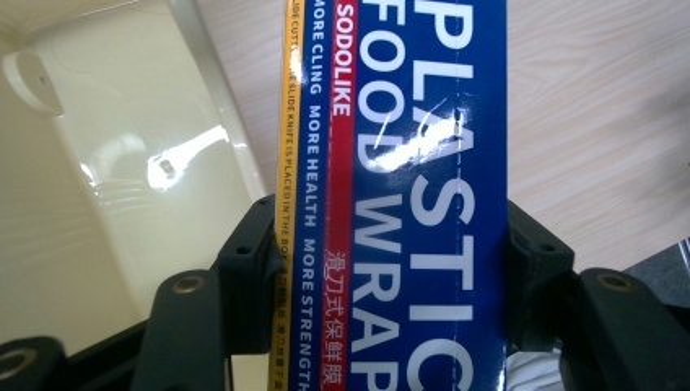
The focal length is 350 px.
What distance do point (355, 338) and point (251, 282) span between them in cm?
2.7

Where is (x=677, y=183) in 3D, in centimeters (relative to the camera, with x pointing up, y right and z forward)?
(1.3, 38.6, 40.4)

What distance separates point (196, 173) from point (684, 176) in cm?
53.4

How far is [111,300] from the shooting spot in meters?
0.278

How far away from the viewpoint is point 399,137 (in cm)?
8.3

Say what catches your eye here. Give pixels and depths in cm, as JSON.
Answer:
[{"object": "box", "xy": [399, 188], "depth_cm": 8.2}, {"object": "cream bin", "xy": [122, 178], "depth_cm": 30.4}]

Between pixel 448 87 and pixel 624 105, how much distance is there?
421mm

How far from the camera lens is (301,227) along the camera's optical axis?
8.1cm

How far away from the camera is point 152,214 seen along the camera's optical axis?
310 mm

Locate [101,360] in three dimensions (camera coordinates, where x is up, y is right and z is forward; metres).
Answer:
(-0.030, -0.043, 0.063)

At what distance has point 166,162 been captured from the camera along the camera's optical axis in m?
0.309

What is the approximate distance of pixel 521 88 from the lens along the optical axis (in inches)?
14.38

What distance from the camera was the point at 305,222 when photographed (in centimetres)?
8.1

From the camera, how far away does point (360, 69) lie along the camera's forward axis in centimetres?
8.4

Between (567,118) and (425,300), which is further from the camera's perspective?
(567,118)

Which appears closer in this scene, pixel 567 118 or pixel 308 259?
pixel 308 259

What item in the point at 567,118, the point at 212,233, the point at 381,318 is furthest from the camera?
the point at 567,118
